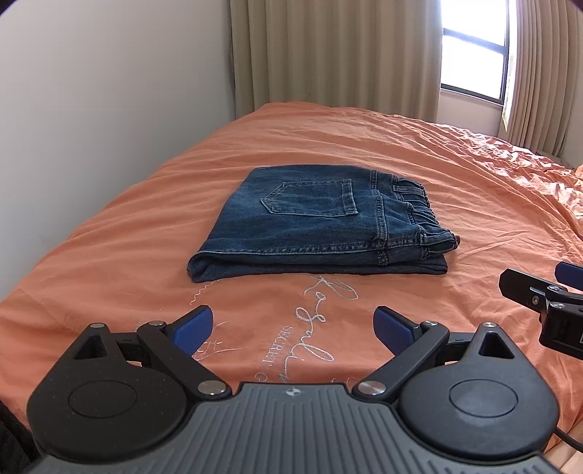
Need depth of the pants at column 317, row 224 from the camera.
312mm
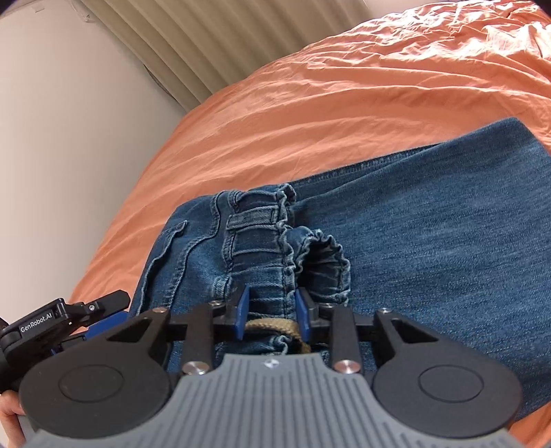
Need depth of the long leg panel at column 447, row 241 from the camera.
148mm
